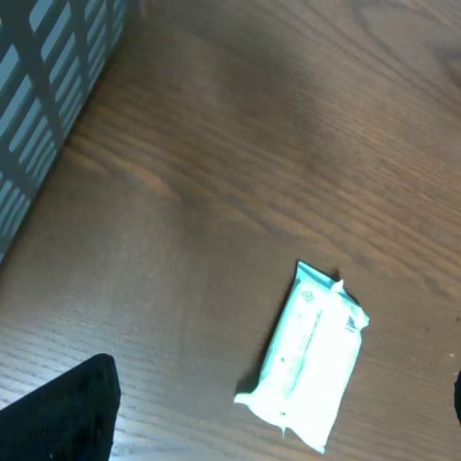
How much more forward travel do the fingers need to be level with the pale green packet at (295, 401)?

around 162 mm

